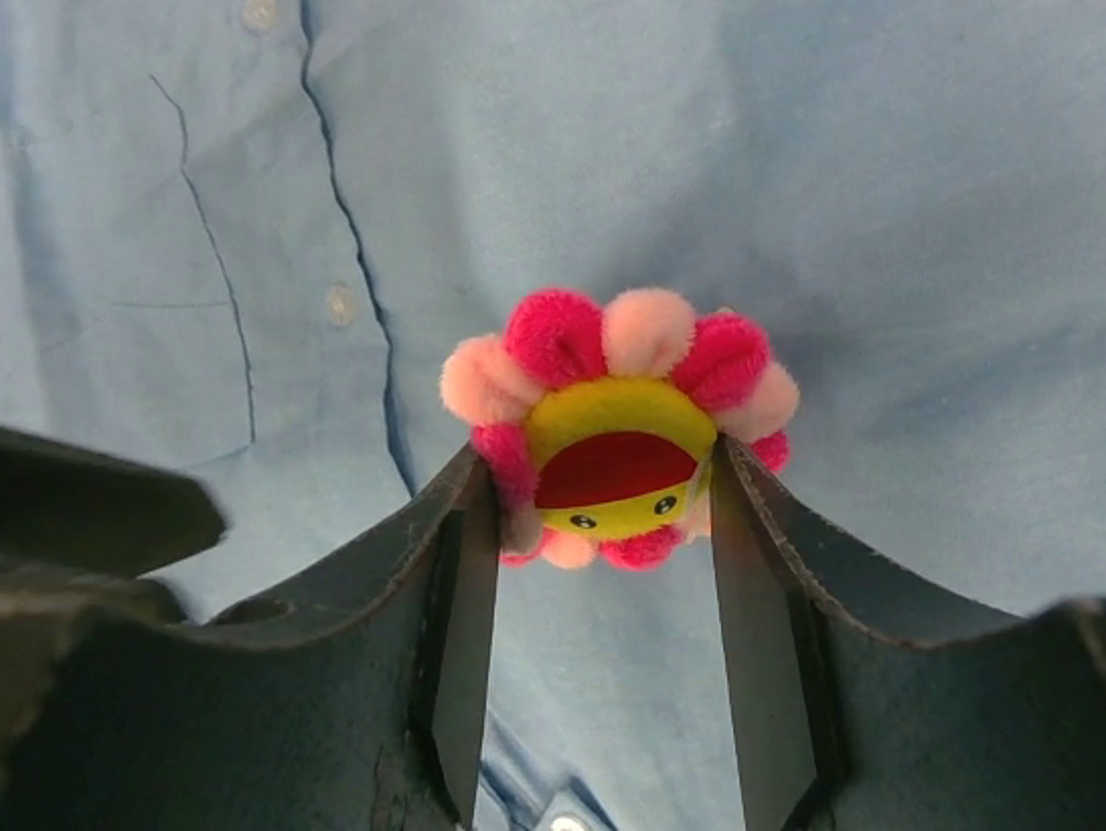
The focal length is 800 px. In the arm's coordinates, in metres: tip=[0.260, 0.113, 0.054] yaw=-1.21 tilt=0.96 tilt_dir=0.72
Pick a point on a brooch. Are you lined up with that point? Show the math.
Brooch: at (620, 436)
Going straight down, the gripper lands at: (609, 457)
Error right in the image ≈ 0.008 m
Error up in the image ≈ 0.005 m
Image right, in the arm's axes = (cos(yaw), sin(yaw)) = (cos(-1.21), sin(-1.21)) = (0.353, -0.936)
Image up, in the arm's axes = (-sin(yaw), cos(yaw)) = (0.936, 0.353)
Move = error right × image right + error up × image up = 0.008 × (0.353, -0.936) + 0.005 × (0.936, 0.353) = (0.008, -0.006) m
New position = tip + move = (0.260, 0.113) + (0.008, -0.006) = (0.268, 0.107) m
Distance to move = √(0.008² + (-0.006)²) = 0.010 m
Lined up (within 0.02 m)? 0.010 < 0.02, so yes
